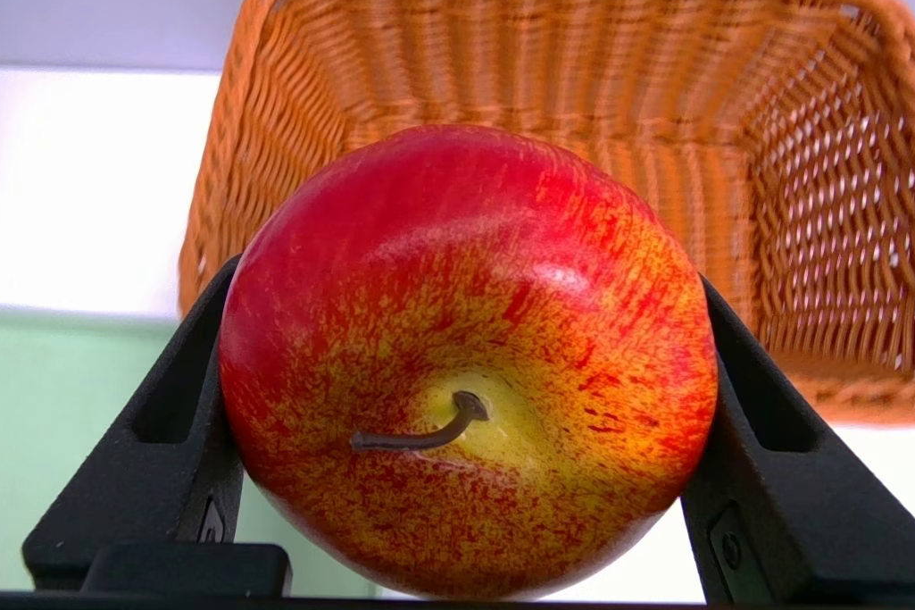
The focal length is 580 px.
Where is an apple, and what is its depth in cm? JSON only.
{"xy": [467, 345], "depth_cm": 7.2}
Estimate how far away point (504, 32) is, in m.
0.278
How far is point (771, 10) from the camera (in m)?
0.253
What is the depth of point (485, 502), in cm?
7.7
